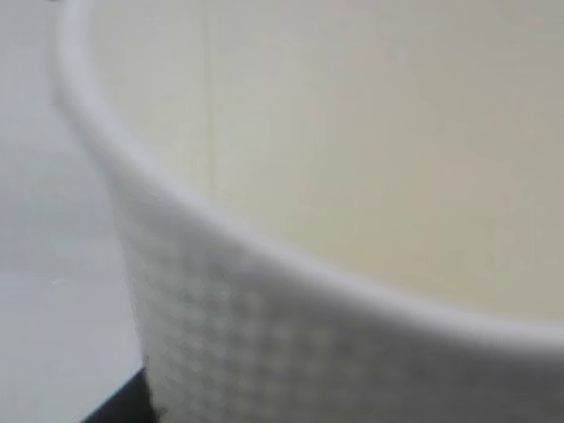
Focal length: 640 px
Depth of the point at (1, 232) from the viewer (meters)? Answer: Somewhere near 0.278 m.
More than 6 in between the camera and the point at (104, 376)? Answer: yes
